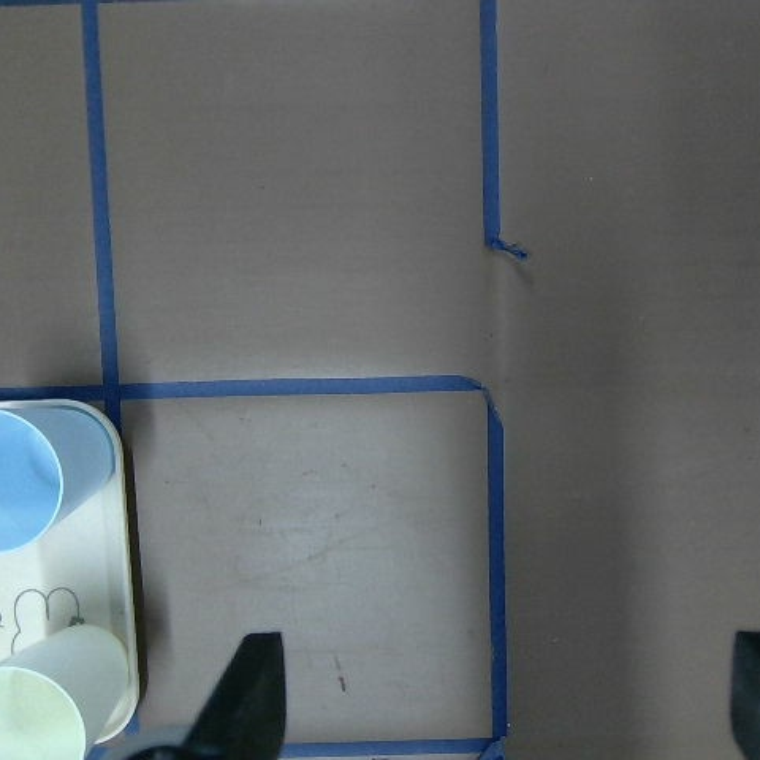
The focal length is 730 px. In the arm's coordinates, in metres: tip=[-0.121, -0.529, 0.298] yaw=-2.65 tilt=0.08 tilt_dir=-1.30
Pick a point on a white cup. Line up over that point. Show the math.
White cup: at (45, 703)
Going straight down, the gripper lands at: (474, 456)
Error right in the image ~ -0.282 m
Error up in the image ~ -0.156 m
Image right, in the arm's axes = (cos(yaw), sin(yaw)) = (cos(-2.65), sin(-2.65)) = (-0.882, -0.472)
Image up, in the arm's axes = (-sin(yaw), cos(yaw)) = (0.472, -0.882)
Move = error right * image right + error up * image up = -0.282 * (-0.882, -0.472) + (-0.156) * (0.472, -0.882) = (0.175, 0.271) m
Goal = tip + move = (-0.121, -0.529) + (0.175, 0.271) = (0.054, -0.258) m
Distance to move = sqrt(0.175**2 + 0.271**2) = 0.323 m
Lined up before the move (within 0.02 m)? 0.323 >= 0.02, so no
